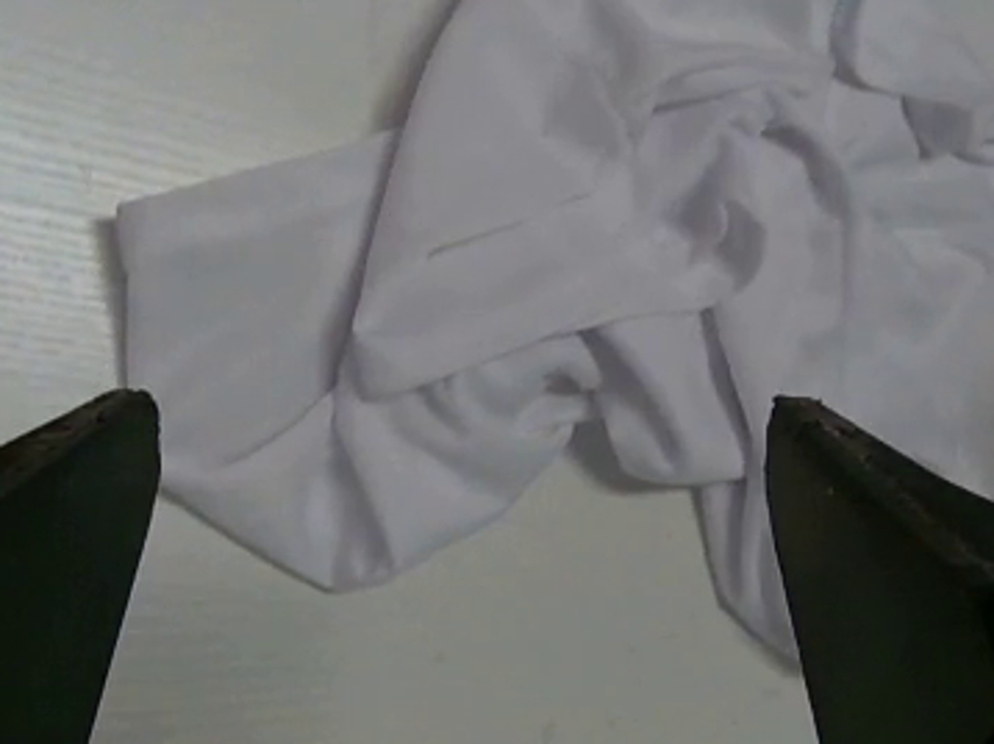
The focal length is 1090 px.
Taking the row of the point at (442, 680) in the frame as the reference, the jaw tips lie above it.
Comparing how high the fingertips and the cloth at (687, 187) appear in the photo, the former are lower.
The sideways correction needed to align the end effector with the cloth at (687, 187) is 67 millimetres right.
